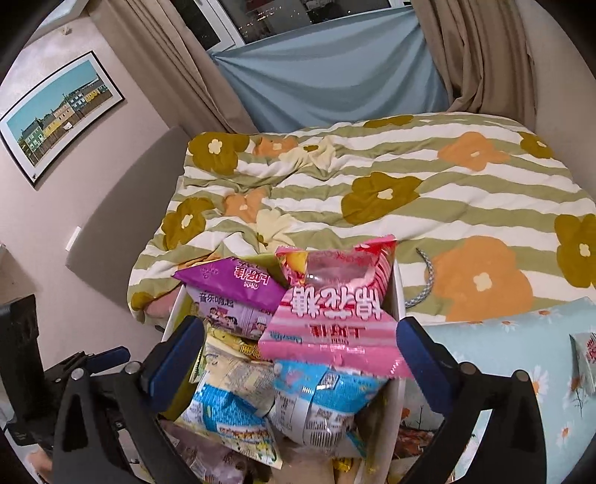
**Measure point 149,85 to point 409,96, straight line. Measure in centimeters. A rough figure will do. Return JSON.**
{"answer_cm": 153}

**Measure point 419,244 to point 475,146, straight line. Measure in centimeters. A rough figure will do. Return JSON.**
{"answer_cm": 48}

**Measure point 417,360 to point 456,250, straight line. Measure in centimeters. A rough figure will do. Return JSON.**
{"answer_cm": 48}

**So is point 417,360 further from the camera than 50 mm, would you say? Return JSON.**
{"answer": true}

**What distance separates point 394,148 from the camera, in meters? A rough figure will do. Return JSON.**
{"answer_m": 0.73}

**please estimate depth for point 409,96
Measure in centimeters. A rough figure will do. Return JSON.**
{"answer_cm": 94}

